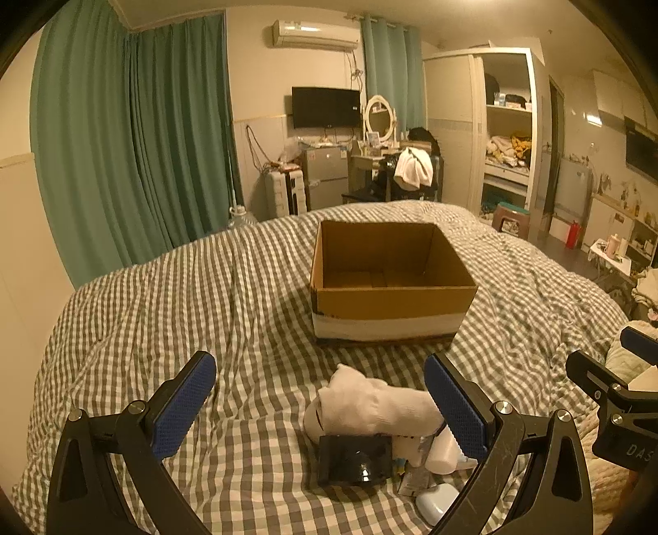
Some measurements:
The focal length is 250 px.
whats closer to the camera the wardrobe seen at x=506, y=124 or the white sock seen at x=378, y=401
Answer in a sentence.
Of the wardrobe seen at x=506, y=124 and the white sock seen at x=378, y=401, the lower depth value goes to the white sock.
Give me the range from the camera to the spot at x=320, y=216. In m, please. Answer in a sentence.
Looking through the camera, the spot at x=320, y=216 is about 0.70 metres away.
What's the depth to the spot at x=208, y=231 (m)? Answer in a sentence.
The spot at x=208, y=231 is at a depth of 2.29 metres.
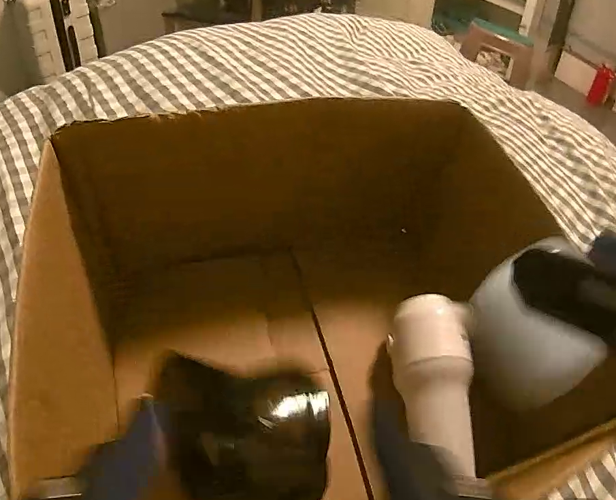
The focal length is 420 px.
whats closer to the camera the bottle seen at x=517, y=338 or the spot at x=241, y=256
Answer in a sentence.
Of the bottle seen at x=517, y=338 and the spot at x=241, y=256, the lower depth value goes to the bottle seen at x=517, y=338.
Give me the range from the camera to the spot at x=494, y=366. In m, please. Answer in a sentence.
Looking through the camera, the spot at x=494, y=366 is about 0.18 metres away.
What's the depth to the open cardboard box seen at x=88, y=324 (m)? Answer in a sentence.
The open cardboard box seen at x=88, y=324 is at a depth of 0.17 metres.
